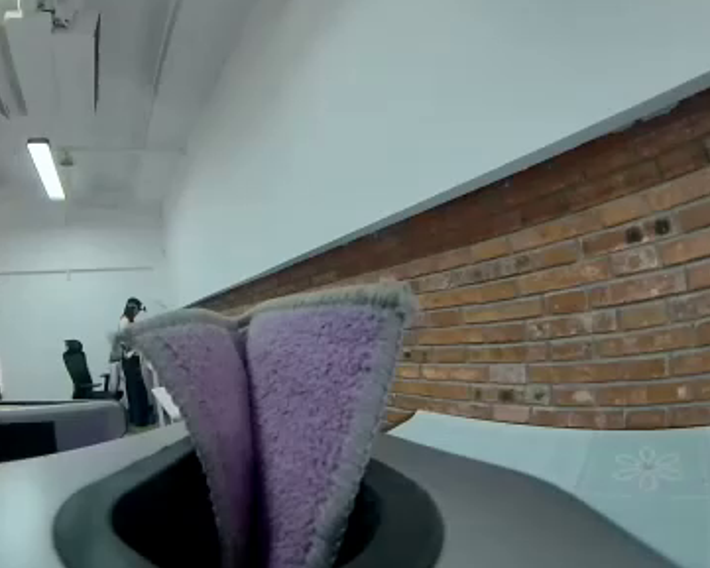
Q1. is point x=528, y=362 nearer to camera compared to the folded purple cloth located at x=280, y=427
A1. Nope

